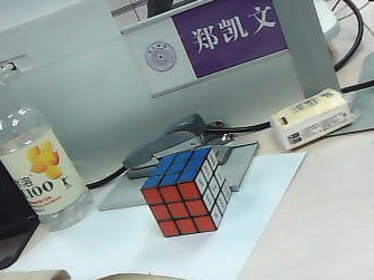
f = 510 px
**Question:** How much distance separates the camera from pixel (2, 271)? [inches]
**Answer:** 22.3

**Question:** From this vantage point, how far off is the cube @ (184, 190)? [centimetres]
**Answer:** 45.3

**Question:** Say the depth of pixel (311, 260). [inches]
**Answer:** 15.1

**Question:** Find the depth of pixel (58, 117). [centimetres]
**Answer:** 65.9

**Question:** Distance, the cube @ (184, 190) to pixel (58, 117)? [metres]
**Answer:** 0.272

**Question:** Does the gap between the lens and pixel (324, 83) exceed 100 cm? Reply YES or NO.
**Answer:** NO

